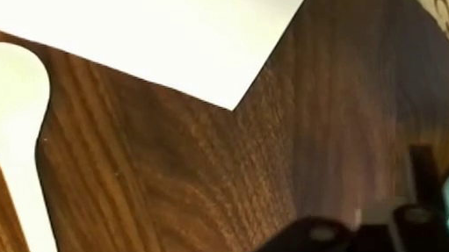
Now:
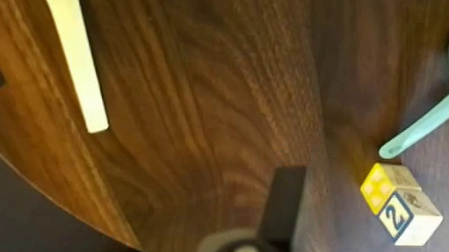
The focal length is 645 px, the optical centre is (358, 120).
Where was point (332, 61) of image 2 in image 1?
[315, 209]
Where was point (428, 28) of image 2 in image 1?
hidden
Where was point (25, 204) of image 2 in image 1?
out of view
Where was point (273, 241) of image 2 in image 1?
on the gripper
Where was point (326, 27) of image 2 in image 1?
[308, 177]
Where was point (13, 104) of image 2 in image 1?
out of view
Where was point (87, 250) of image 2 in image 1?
out of view
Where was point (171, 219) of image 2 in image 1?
out of view
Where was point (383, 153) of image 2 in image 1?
out of view
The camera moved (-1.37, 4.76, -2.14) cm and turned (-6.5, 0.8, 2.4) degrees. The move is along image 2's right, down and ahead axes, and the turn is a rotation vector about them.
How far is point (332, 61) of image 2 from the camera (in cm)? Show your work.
In image 1: (315, 209)
Lens distortion: small
With the camera's turn undone = (315, 209) rotated by (6.5, -0.8, -2.4) degrees = (309, 137)
Disparity in y = 137 - 61 = 76 px
Pixels from centre = 137 - 120 = 17 px
Depth = (focal length × move down - pixels from centre × move ahead) / disparity = (645 × 4.76 - 17 × (-2.14)) / 76 = (3070.2 - (-36.38)) / 76 = 3106.58 / 76 = 40.9 cm
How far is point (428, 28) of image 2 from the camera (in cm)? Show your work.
In image 1: hidden, so can't triangulate
Depth ≈ 42.9 cm
